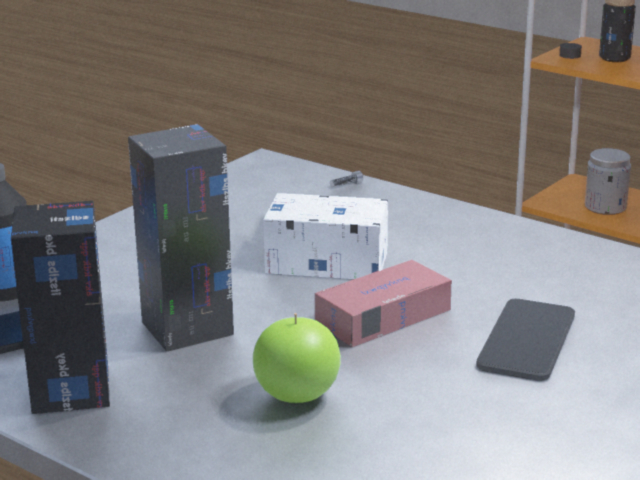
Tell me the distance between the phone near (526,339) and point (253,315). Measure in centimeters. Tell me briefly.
My estimate is 28 cm.
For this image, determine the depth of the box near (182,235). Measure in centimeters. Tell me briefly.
Its depth is about 121 cm.
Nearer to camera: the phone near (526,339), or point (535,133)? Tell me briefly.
The phone near (526,339) is in front.
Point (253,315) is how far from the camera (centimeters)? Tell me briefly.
The camera is 132 cm from point (253,315).
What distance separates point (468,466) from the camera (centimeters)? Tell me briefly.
It's 107 cm away.
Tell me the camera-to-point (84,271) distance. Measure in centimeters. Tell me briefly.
It's 110 cm away.
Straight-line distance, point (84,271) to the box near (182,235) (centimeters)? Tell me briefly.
I'd say 14 cm.
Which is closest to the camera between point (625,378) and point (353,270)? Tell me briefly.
It's point (625,378).
